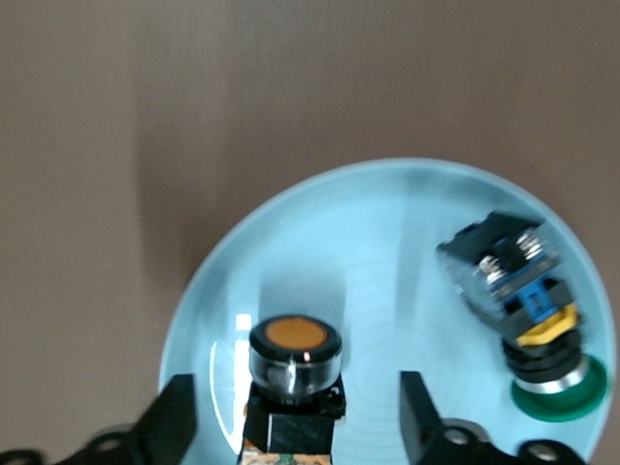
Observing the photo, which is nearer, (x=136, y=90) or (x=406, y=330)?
(x=136, y=90)

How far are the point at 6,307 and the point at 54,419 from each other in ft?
0.167

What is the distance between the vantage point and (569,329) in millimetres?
158

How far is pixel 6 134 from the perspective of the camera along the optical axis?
166 mm

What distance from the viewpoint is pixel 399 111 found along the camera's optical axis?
6.83 inches

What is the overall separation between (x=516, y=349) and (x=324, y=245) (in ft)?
0.276

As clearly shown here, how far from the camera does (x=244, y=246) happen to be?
167 mm

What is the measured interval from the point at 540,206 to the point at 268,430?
5.17 inches

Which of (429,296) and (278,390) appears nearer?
(278,390)

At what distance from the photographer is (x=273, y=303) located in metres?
0.180

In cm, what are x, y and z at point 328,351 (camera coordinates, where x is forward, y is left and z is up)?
(16.2, -0.7, -4.3)

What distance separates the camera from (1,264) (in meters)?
0.174

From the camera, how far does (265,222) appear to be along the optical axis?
0.165 meters

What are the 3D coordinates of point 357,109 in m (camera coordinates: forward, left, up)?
(0.172, -0.019, 0.049)

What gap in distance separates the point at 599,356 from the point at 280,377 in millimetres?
131

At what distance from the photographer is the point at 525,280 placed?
0.494 ft

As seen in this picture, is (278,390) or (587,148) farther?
(587,148)

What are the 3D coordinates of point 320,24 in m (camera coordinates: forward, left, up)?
(0.165, -0.004, 0.079)

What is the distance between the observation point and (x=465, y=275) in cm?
16.5

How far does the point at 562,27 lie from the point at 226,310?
17.7 cm

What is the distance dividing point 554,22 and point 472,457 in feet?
0.543
